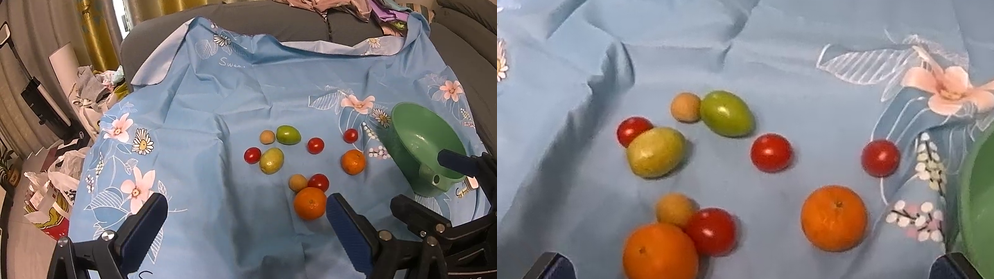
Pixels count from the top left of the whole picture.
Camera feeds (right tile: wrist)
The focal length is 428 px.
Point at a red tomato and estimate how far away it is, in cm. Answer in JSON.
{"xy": [712, 230], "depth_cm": 25.8}
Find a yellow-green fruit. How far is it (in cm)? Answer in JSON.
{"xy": [656, 151], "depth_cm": 30.1}
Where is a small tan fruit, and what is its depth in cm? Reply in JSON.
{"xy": [676, 210], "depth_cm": 27.3}
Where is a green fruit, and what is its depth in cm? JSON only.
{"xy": [726, 113], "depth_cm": 33.1}
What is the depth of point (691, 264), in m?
0.24
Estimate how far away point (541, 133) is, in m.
0.34
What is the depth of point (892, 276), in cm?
23.2
